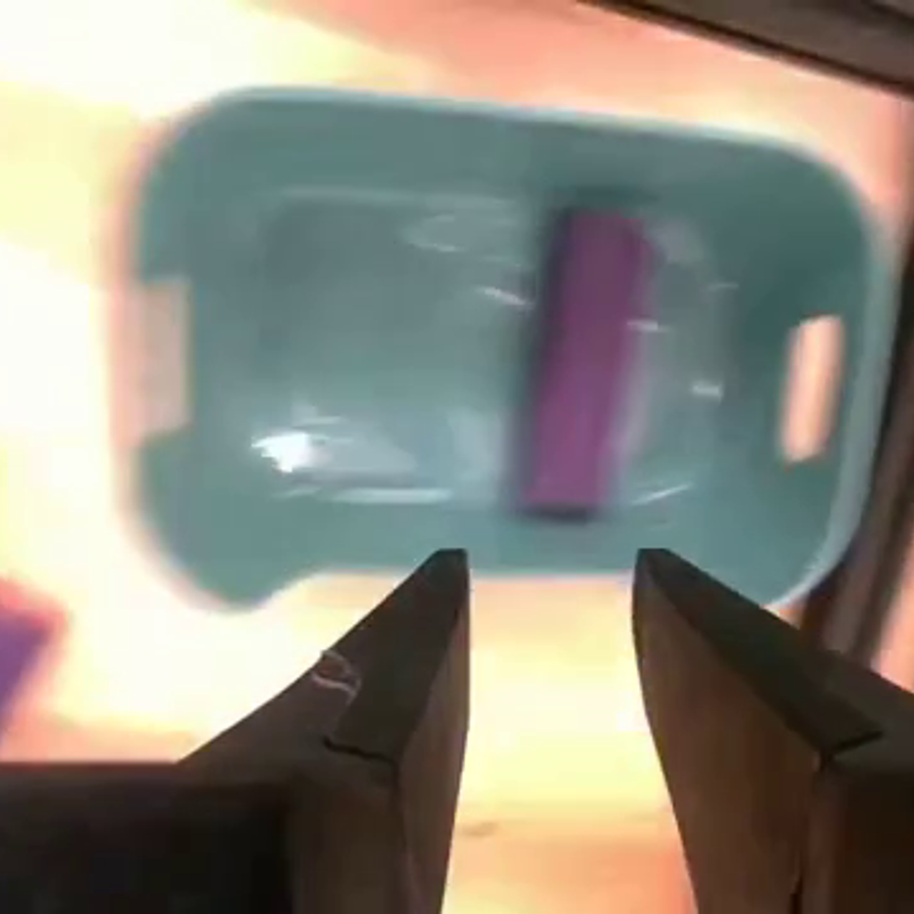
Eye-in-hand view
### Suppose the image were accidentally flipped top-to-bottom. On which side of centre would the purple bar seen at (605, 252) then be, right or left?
right

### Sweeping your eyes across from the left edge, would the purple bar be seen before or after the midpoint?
after

